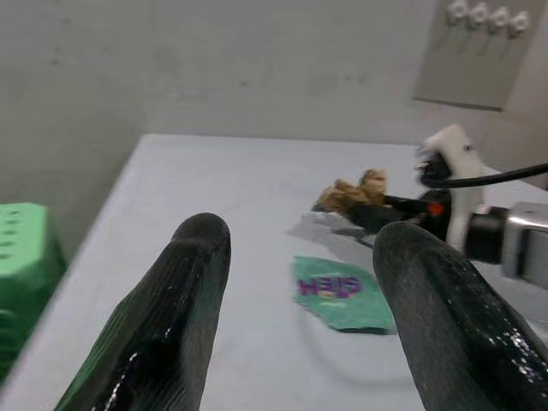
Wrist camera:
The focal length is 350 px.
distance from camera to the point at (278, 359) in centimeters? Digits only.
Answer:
22
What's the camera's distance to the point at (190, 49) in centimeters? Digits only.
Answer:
80
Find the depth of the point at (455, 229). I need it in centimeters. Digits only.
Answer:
28
